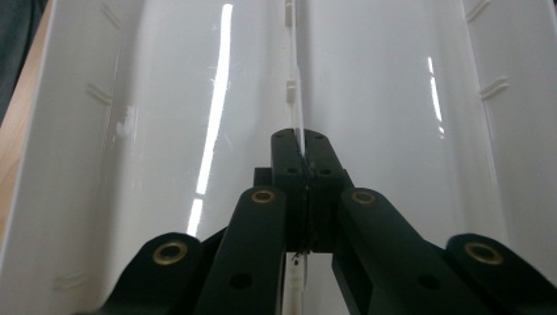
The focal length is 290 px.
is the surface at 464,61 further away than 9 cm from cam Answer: yep
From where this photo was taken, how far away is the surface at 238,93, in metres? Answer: 0.193 m
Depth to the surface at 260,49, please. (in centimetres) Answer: 20.1 cm
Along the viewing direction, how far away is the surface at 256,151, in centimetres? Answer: 18.2 cm
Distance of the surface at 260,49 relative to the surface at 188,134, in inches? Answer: 3.1 in
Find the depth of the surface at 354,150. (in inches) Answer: 7.1 in
